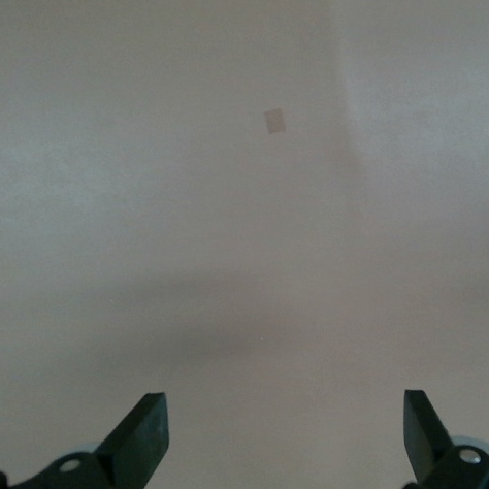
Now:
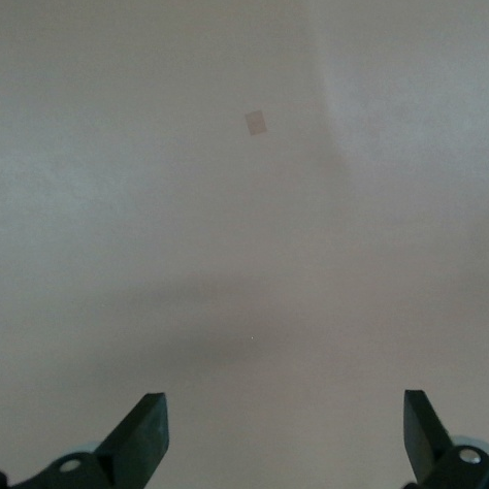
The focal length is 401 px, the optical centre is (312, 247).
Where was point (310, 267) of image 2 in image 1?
[323, 269]
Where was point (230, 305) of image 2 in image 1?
[241, 305]
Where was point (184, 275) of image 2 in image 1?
[195, 273]
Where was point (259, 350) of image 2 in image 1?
[268, 351]
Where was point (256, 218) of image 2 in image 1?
[271, 217]
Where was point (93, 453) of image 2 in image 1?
on the gripper
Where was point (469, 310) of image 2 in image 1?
[482, 318]
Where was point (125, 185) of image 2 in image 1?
[139, 179]
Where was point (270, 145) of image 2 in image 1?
[288, 145]
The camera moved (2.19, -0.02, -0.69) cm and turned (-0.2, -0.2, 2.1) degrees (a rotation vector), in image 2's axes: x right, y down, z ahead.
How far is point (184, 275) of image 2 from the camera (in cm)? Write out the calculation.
Same point in image 1: (195, 273)
Lens distortion: small
Without the rotation = (195, 273) rotated by (0.2, 0.2, -2.1) degrees = (198, 276)
Shift in x = 198 - 184 = 14 px
Pixels from centre = 198 - 312 = -114 px
Depth = (focal length · move right - pixels from centre · move ahead) / shift = (401 · 2.19 - (-114) · (-0.69)) / 14 = (878.19 - 78.66) / 14 = 799.53 / 14 = 57.1 cm
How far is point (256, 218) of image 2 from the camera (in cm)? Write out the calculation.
Same point in image 1: (271, 217)
Lens distortion: small
Without the rotation = (271, 217) rotated by (0.2, 0.2, -2.1) degrees = (271, 217)
Shift in x = 271 - 256 = 15 px
Pixels from centre = 271 - 312 = -41 px
Depth = (focal length · move right - pixels from centre · move ahead) / shift = (401 · 2.19 - (-41) · (-0.69)) / 15 = (878.19 - 28.29) / 15 = 849.9 / 15 = 56.7 cm
